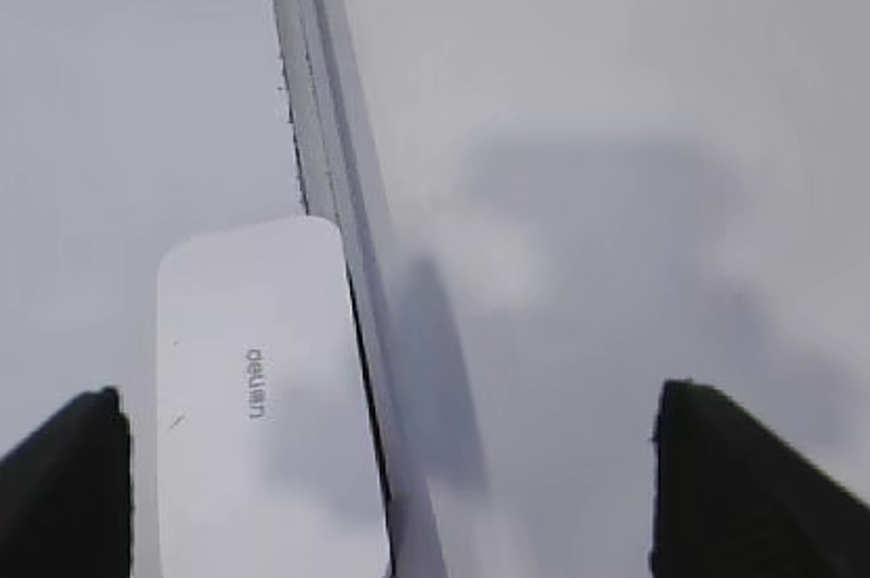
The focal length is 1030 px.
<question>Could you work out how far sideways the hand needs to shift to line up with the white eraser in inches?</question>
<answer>left 1.3 inches</answer>
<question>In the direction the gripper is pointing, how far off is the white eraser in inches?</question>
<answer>~5.7 inches</answer>
